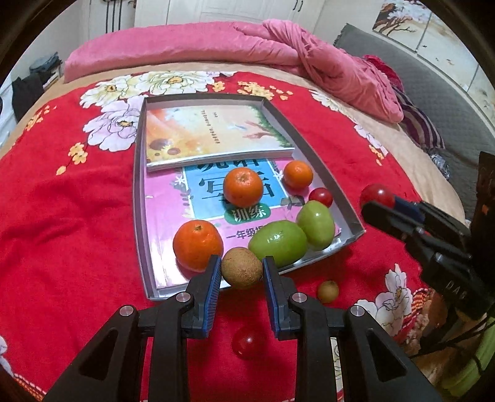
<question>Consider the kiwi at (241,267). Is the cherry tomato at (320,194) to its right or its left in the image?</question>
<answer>right</answer>
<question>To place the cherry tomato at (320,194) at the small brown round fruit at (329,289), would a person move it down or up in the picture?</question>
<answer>down</answer>
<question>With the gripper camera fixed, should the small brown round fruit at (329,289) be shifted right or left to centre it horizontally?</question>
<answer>left</answer>
